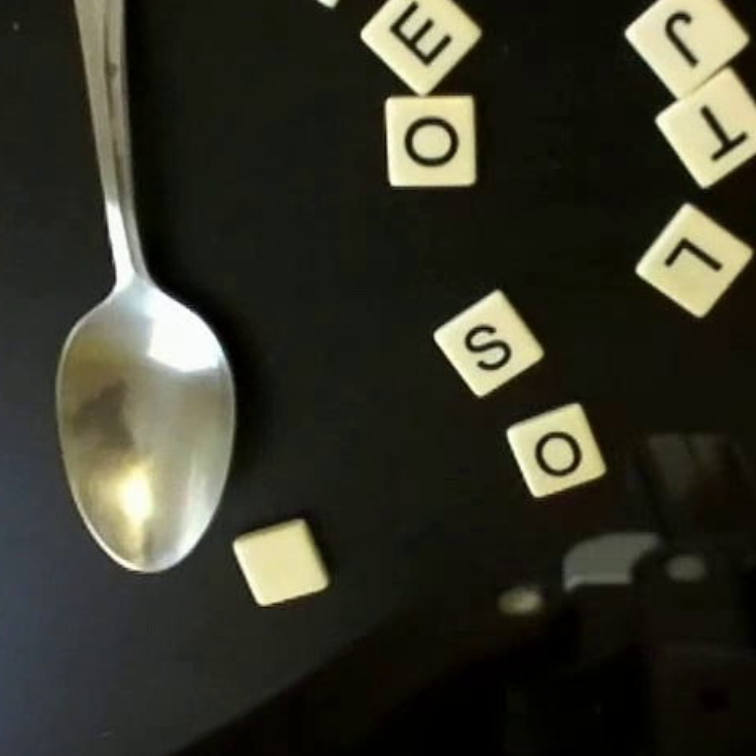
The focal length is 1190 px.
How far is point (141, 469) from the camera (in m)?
0.271
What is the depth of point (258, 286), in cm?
27.1
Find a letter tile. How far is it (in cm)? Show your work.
Pixel: (695, 262)
Edges: (667, 297), (720, 226)
Size in the image = sqrt((720 - 667)^2 + (297 - 226)^2) = 89 px
Real size ≈ 1.9 cm
Distance from the camera = focal length * real size / size in the image = 1190 * 1.9 / 89 = 25.4 cm
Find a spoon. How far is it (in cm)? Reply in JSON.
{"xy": [148, 429], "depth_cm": 27.0}
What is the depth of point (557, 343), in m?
0.273
